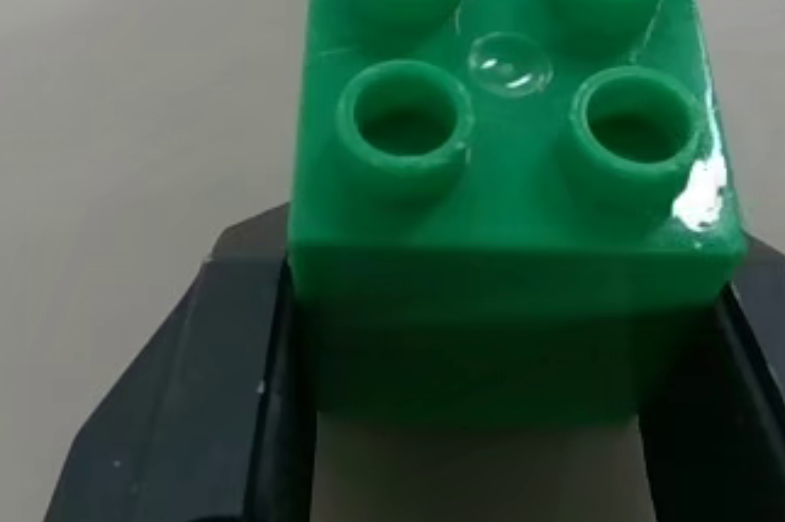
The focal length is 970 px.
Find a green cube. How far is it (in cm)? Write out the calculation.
Location: (513, 215)
Edges: (299, 159), (730, 178)
Span in pixels = sqrt((730 - 299)**2 + (178 - 159)**2) = 431 px
Actual span ~ 3.1 cm
Distance = focal length * actual span / span in pixels = 970 * 3.1 / 431 = 7.0 cm
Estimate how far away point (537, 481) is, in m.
0.09
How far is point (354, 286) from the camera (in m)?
0.07
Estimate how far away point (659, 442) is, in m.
0.08
